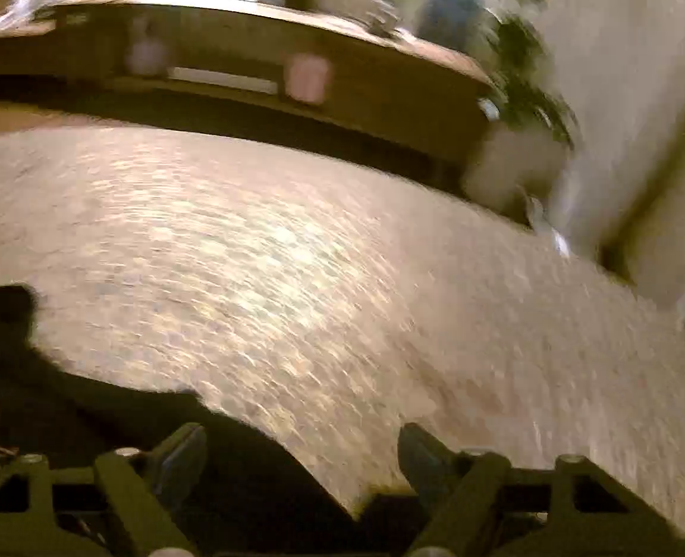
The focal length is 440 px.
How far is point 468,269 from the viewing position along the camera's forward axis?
43.4 centimetres

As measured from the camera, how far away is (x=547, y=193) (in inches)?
60.72

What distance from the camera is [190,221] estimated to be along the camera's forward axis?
0.38m

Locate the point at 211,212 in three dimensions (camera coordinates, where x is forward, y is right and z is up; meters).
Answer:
(0.392, -0.119, 0.063)

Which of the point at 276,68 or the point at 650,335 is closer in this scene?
the point at 650,335

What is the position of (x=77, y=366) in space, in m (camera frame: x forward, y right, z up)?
(0.243, -0.169, -0.054)

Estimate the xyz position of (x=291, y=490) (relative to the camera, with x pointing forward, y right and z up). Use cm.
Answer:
(19.4, -2.3, -10.2)

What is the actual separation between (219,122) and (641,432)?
1.55m

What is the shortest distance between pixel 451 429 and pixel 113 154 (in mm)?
432

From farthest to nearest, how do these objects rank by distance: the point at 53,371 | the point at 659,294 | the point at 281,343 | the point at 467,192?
the point at 467,192 > the point at 659,294 > the point at 281,343 > the point at 53,371

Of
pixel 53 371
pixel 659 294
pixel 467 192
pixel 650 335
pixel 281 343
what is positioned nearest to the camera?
pixel 53 371

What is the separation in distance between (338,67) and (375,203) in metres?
1.04

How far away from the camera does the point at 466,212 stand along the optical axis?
0.53 metres

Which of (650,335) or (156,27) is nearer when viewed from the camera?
(650,335)

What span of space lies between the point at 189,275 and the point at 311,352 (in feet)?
0.37

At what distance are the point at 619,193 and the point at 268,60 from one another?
1.30 m

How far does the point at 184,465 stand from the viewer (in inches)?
3.72

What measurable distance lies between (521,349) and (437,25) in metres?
1.47

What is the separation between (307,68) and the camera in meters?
1.34

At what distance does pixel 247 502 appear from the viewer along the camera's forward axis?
0.596 ft

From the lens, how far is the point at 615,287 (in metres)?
0.52

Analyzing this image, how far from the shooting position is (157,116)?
1.45 metres

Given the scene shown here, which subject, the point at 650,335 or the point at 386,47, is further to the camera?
the point at 386,47
